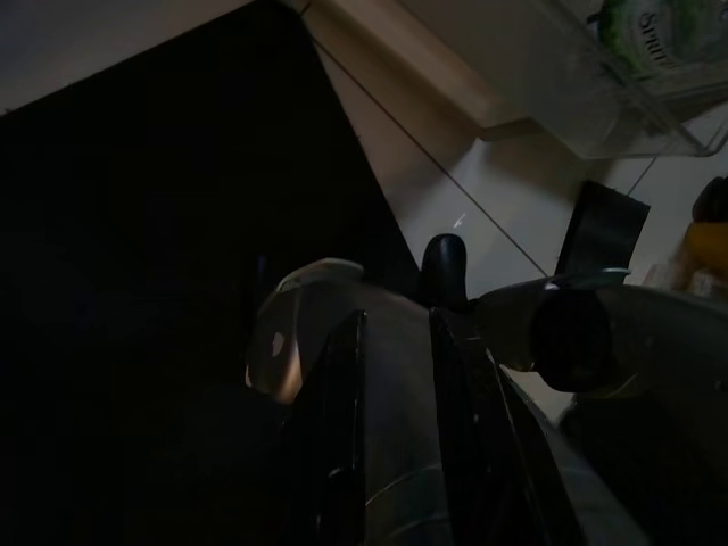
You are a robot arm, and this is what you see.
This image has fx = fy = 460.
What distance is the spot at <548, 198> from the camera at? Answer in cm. 72.8 centimetres.
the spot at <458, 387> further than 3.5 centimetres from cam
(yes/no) Yes.
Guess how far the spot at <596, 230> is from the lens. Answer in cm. 75.2 centimetres.
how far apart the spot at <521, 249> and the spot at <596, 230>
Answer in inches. 5.4 inches.
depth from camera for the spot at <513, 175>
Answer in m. 0.702 metres.
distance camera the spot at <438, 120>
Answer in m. 0.647 metres.
